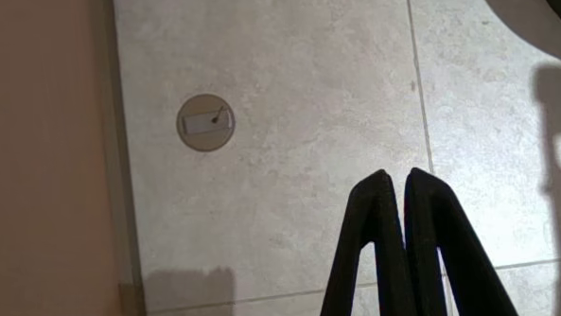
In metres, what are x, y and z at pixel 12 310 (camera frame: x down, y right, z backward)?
(0.100, -0.172, -0.407)

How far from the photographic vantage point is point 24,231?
1.438 ft

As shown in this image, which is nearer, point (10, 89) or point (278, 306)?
point (10, 89)

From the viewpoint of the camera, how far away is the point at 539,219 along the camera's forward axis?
602 mm

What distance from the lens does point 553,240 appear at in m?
0.597

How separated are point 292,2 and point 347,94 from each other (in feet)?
0.371

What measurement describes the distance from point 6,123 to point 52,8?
5.58 inches

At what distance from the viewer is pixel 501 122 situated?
0.623 m

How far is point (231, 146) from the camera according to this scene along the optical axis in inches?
25.32

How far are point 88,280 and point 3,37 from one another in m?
0.201

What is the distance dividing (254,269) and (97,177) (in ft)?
0.564

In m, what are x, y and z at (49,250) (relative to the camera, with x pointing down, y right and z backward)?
(0.070, -0.170, -0.470)

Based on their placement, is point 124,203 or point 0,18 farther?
point 124,203

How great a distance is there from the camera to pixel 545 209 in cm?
60.3

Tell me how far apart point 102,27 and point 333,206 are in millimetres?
286

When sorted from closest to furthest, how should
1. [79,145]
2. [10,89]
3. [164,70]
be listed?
[10,89]
[79,145]
[164,70]

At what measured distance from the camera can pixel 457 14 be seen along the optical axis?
647 mm

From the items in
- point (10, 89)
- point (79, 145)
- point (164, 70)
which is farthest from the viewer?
point (164, 70)

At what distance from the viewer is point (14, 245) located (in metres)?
0.424

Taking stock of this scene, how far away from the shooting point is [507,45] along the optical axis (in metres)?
0.636

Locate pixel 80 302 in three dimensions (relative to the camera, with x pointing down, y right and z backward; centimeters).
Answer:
(11.7, -16.0, -50.4)

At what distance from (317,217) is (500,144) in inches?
7.99
